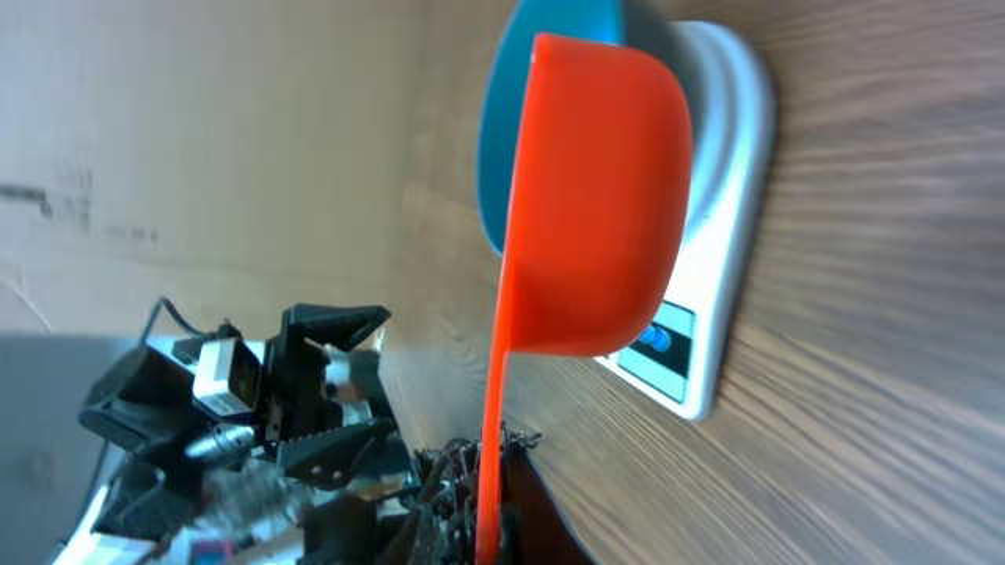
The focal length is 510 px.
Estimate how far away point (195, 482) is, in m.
0.426
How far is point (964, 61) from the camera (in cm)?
19.0
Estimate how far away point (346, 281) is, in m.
1.093
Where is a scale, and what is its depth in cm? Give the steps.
Position in the image: (668, 363)
Edge pixels: (653, 398), (732, 33)
Span in the image = sqrt((732 - 653)**2 + (398 - 33)**2) = 373 px
Physical span ~ 20.8 cm
Distance from the camera = focal length * physical span / span in the image = 510 * 20.8 / 373 = 28.4 cm
